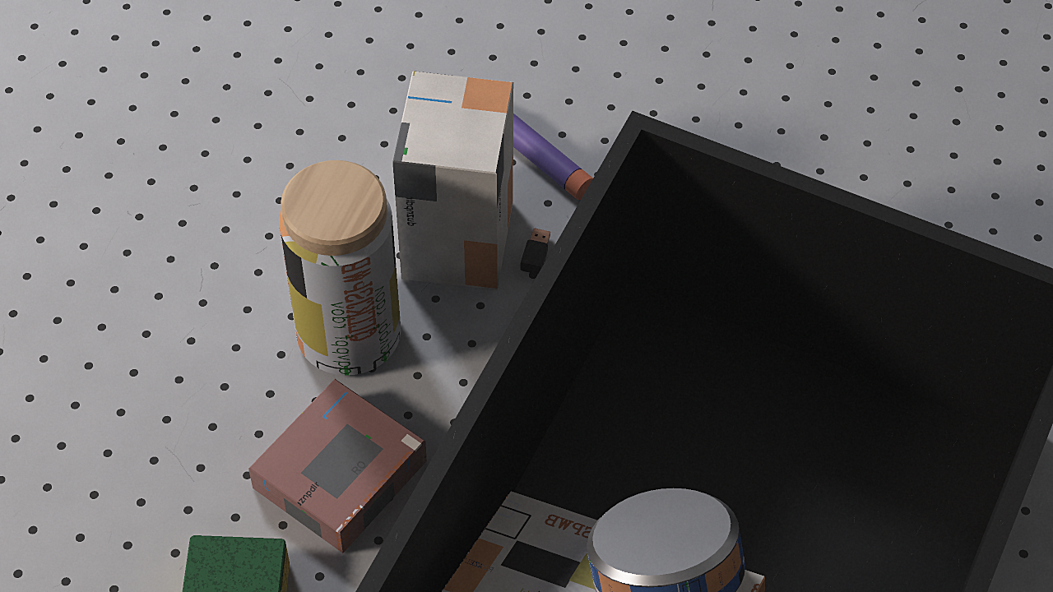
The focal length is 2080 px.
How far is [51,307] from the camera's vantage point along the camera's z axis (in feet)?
4.573

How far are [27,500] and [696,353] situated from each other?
1.447 feet

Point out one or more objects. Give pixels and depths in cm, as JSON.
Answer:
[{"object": "box", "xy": [454, 179], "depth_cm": 130.6}, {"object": "jar", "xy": [340, 266], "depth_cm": 125.5}]

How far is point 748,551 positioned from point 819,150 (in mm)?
324

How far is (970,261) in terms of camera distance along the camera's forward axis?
48.17 inches

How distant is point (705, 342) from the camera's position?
1380 mm

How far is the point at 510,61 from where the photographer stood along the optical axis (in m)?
1.516

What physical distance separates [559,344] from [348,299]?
134mm

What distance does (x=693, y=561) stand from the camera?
3.680ft

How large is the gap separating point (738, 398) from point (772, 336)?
0.171 ft

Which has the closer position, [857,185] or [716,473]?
[716,473]

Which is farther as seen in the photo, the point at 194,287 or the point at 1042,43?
the point at 1042,43

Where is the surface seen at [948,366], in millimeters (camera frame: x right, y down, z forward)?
(267, 44, 1316)

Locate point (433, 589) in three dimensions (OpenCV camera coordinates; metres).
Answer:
(-0.054, 0.171, 1.212)

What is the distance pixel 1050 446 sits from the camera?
134.2 cm

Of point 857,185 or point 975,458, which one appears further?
point 857,185

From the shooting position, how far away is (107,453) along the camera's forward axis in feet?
4.373

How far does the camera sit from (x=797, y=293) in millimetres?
1328
